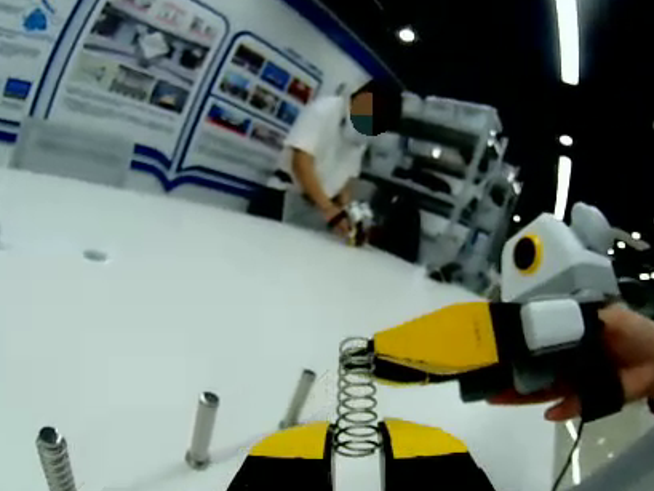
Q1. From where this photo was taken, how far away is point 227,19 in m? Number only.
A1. 1.91

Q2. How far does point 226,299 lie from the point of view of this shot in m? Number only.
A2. 0.46

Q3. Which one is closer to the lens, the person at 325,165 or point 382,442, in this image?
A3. point 382,442

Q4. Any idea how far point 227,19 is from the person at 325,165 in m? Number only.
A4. 1.41

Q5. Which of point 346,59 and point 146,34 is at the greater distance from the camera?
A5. point 346,59

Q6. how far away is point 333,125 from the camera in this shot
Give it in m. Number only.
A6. 1.54

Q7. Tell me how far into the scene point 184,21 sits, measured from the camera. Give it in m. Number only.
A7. 1.70

